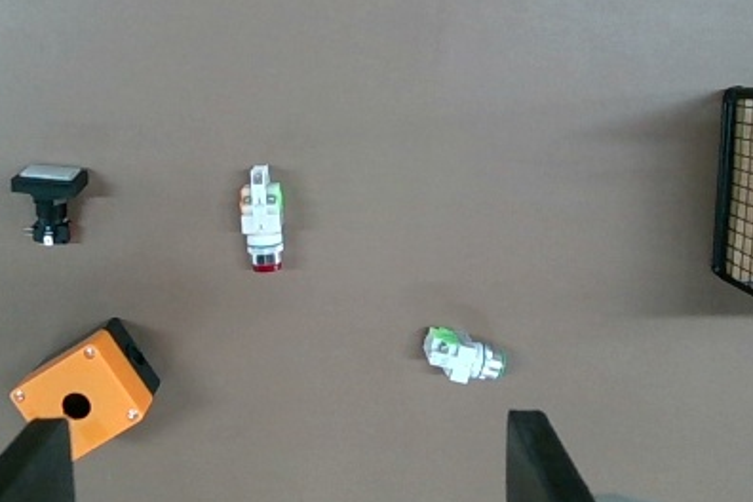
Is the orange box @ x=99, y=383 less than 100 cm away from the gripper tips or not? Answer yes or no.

Yes.

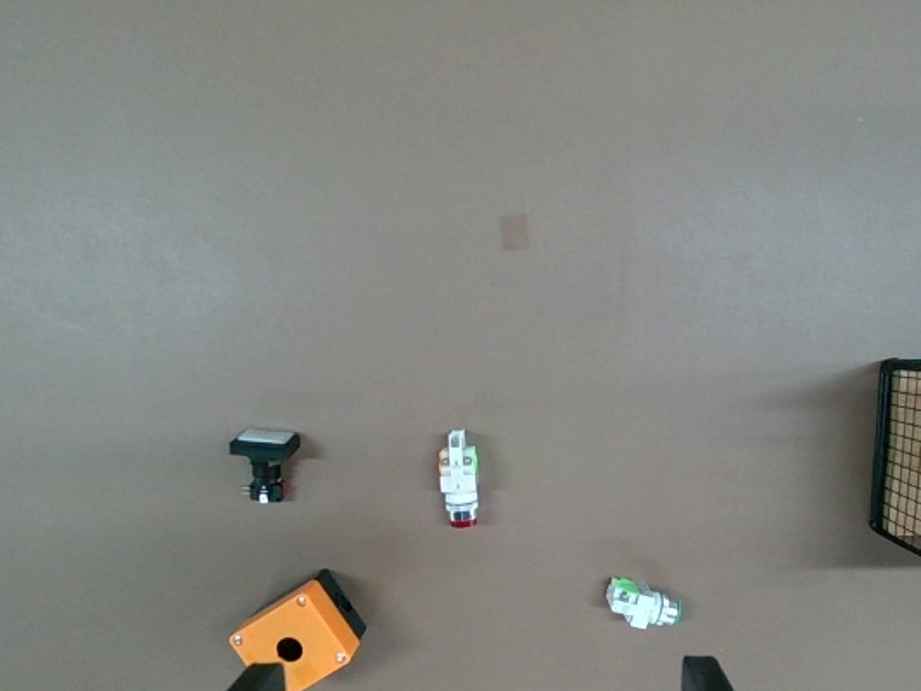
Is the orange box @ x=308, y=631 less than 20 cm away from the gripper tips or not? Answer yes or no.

No.

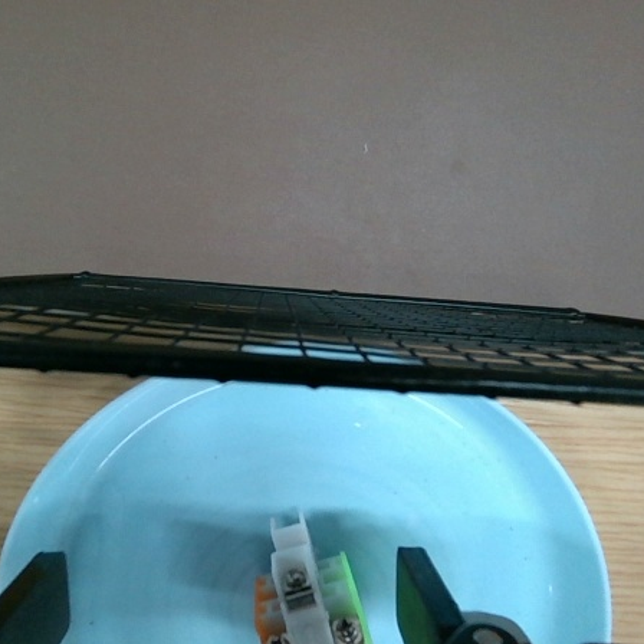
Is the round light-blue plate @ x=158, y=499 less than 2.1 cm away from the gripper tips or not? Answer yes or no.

No.

